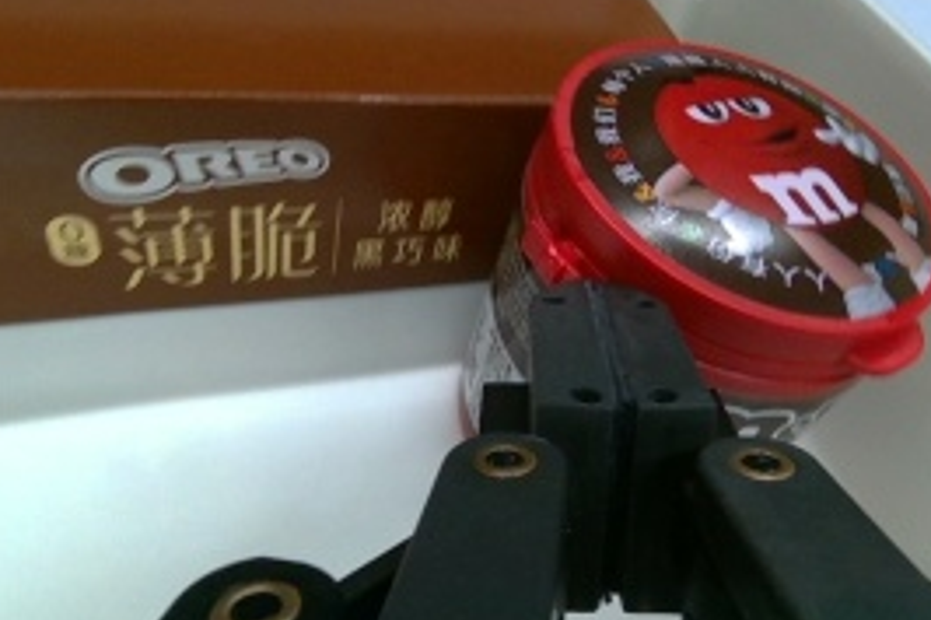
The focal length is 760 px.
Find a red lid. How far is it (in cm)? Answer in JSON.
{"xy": [722, 194], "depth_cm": 10.6}
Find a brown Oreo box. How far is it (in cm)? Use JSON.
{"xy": [120, 127], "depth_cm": 12.3}
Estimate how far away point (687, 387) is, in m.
0.081
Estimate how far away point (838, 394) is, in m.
0.114
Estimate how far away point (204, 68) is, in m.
0.128
